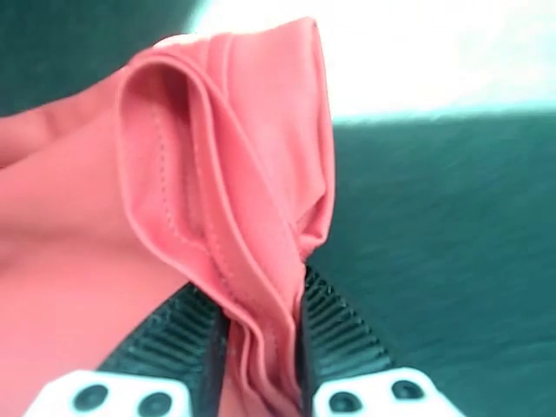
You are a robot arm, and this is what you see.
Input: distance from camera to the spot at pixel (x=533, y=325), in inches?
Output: Approx. 6.6 in
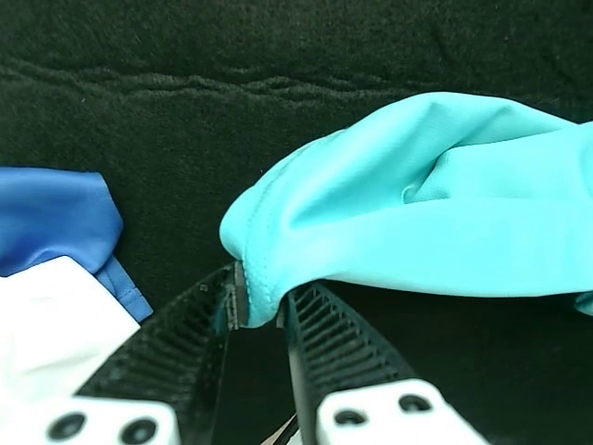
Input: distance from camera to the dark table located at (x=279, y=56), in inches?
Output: Approx. 8.3 in
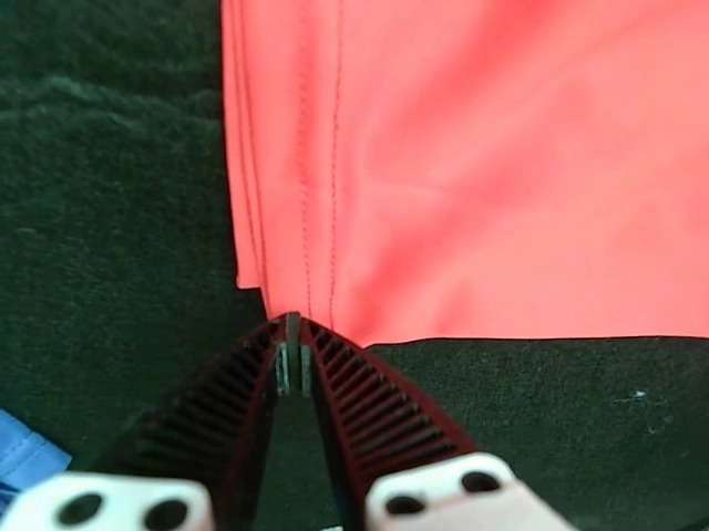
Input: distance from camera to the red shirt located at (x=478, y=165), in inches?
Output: Approx. 4.8 in
